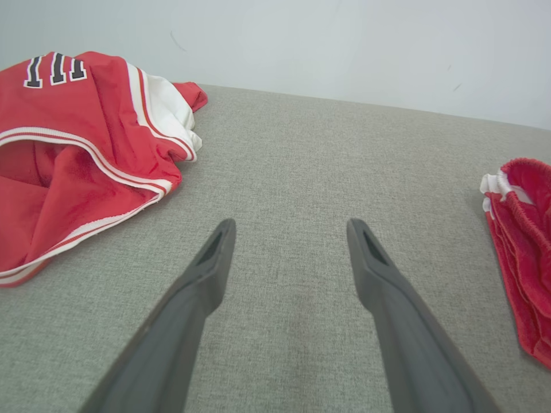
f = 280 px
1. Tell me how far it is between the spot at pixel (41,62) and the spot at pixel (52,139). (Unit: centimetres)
roughly 9.4 centimetres
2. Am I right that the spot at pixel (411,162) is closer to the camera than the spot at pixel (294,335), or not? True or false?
false
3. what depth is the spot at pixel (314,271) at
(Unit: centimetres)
The depth is 18.6 centimetres.
